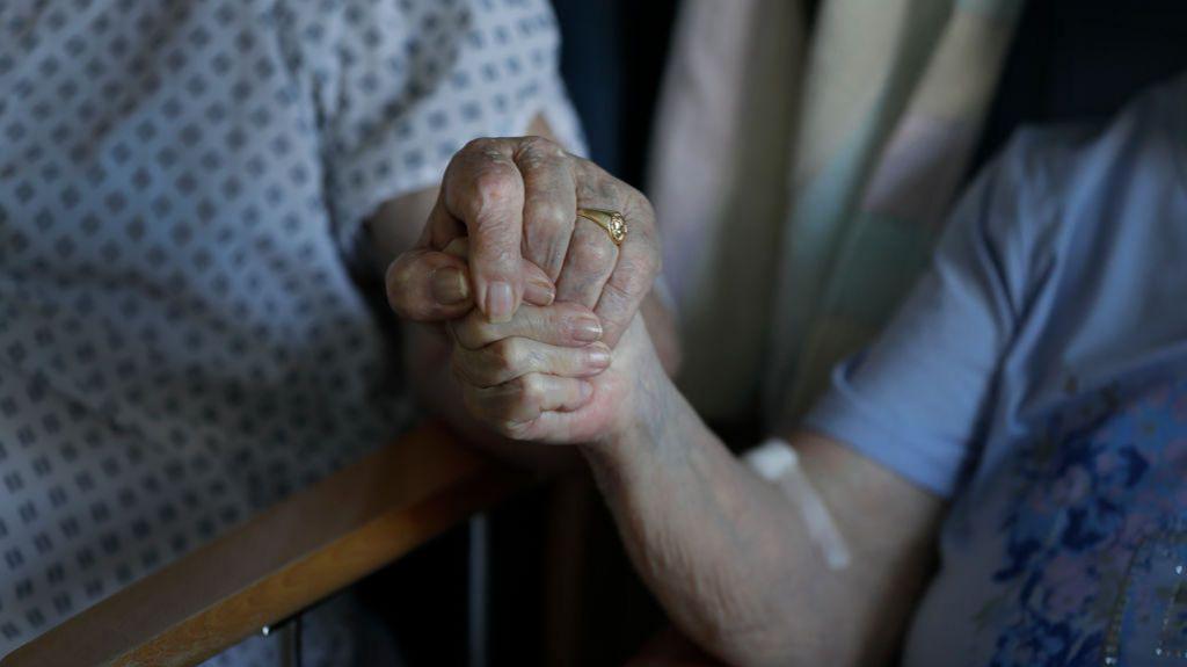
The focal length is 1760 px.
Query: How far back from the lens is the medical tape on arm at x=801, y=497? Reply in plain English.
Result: Relative to the camera, the medical tape on arm at x=801, y=497 sits at a depth of 764 millimeters.
